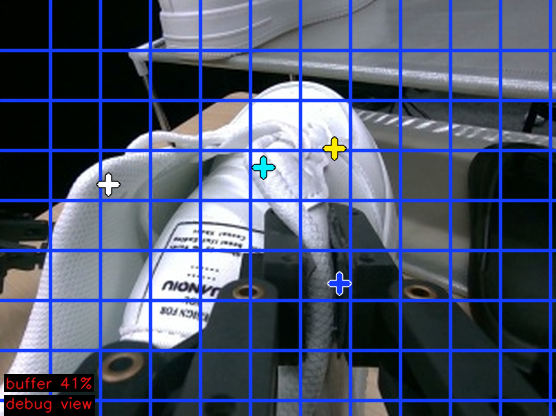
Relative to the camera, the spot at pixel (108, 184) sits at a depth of 9.4 cm.
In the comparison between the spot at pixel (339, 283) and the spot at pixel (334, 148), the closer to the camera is the spot at pixel (339, 283).
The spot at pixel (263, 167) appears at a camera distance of 9.5 cm.
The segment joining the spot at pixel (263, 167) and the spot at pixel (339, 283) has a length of 3.4 cm.
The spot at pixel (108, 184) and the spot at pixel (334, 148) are 8.4 cm apart.
